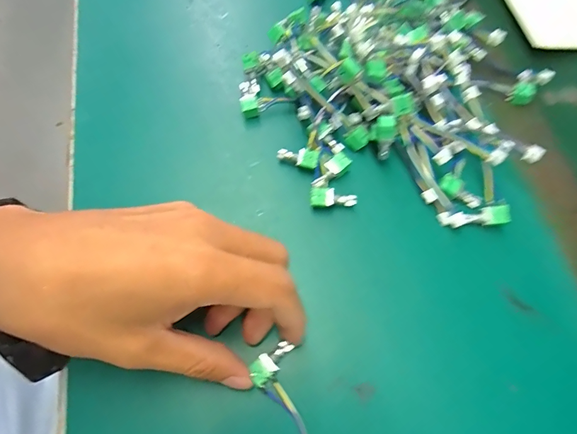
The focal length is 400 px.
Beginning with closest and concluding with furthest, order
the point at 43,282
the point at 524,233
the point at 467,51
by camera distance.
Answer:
the point at 43,282 < the point at 524,233 < the point at 467,51

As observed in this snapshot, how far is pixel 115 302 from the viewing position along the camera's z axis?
0.544ft

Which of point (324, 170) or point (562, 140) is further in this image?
point (562, 140)

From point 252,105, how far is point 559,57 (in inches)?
10.40

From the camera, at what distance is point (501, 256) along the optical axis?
25.4cm

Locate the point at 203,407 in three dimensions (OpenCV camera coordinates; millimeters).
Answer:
(-52, 116, 243)

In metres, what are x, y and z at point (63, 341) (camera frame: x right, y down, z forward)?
(-0.098, 0.054, 0.174)

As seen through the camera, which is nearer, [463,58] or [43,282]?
[43,282]

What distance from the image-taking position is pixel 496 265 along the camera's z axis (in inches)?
9.99

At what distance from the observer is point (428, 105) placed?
0.274 meters

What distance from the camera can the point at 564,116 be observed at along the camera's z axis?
0.319 meters

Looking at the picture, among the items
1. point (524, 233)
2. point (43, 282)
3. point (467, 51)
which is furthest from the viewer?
point (467, 51)

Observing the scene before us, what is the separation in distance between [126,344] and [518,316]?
221 millimetres

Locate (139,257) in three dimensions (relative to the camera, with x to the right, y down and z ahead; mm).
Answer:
(-61, 16, 164)

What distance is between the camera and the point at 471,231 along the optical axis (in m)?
0.260

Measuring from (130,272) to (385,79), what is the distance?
8.07 inches

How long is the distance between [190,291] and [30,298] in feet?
0.215

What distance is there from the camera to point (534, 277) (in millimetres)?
247

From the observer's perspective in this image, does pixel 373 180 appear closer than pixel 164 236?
No

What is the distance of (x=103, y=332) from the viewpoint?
0.171 meters

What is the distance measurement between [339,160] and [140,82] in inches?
36.32

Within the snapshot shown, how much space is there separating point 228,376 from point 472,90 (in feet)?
0.783

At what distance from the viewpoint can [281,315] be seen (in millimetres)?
201
